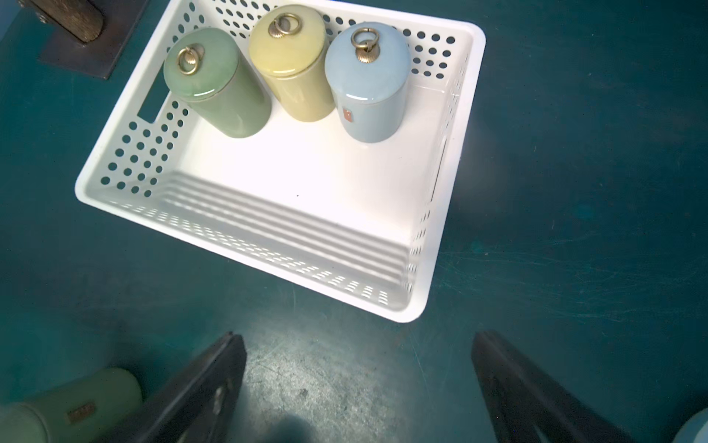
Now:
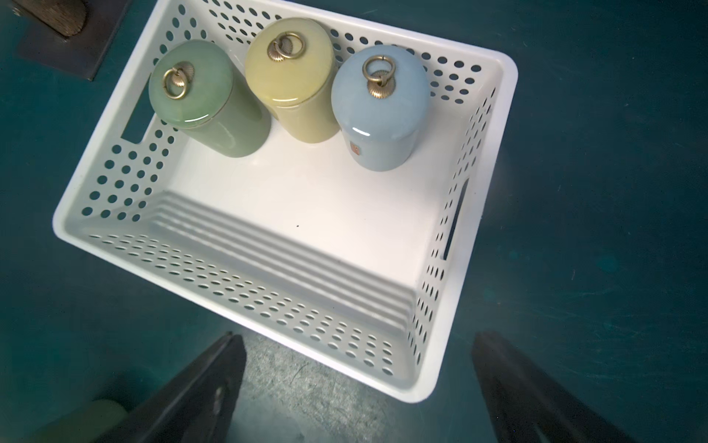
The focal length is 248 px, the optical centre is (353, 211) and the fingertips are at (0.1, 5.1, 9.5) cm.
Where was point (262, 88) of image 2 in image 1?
[264, 61]
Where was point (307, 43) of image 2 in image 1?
[302, 22]
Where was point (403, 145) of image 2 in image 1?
[391, 112]
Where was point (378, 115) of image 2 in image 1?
[366, 78]
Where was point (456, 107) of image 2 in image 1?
[438, 82]
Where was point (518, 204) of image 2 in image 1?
[497, 166]
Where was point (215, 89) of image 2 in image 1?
[222, 66]
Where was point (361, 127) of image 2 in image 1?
[353, 92]
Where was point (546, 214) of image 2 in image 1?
[524, 173]
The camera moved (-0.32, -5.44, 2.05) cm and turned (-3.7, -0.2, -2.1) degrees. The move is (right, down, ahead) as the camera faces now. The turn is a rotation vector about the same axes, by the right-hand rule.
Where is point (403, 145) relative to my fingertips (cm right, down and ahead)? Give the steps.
Match in image 1: (391, 112)
Lens distortion: small
Without the rotation = (391, 112) rotated by (3.7, 0.2, 2.1) degrees = (397, 94)
Disparity in y = 94 - 145 = -51 px
Pixels from centre = 94 - 211 = -117 px
Depth = (focal length * move down - pixels from centre * move ahead) / disparity = (248 * (-5.44) - (-117) * 2.05) / (-51) = (-1349.12 - (-239.85)) / (-51) = -1109.27 / (-51) = 21.8 cm
Right of the camera ~ 4.4 cm
Down from the camera ~ -5.4 cm
From the fingertips = (right, down, depth) - fingertips = (4.4, -5.4, 21.8) - (0.1, 5.1, 9.5) = (4.3, -10.5, 12.3) cm
Between the fingers? no
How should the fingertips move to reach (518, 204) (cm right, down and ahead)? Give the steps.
Match in image 1: (497, 166)
Lens distortion: small
Without the rotation = (497, 166) rotated by (3.7, 0.2, 2.1) degrees = (502, 155)
Disparity in y = 155 - 204 = -49 px
Pixels from centre = 155 - 211 = -56 px
Depth = (focal length * move down - pixels from centre * move ahead) / disparity = (248 * (-5.44) - (-56) * 2.05) / (-49) = (-1349.12 - (-114.8)) / (-49) = -1234.32 / (-49) = 25.2 cm
Right of the camera = (x - centre x) * depth / focal length = (518 - 353) * 25.2 / 248 = 16.8 cm
Down from the camera = (y - centre y) * depth / focal length = (204 - 211) * 25.2 / 248 = -0.7 cm
From the fingertips = (right, down, depth) - fingertips = (16.8, -0.7, 25.2) - (0.1, 5.1, 9.5) = (16.7, -5.8, 15.7) cm
Between the fingers? no
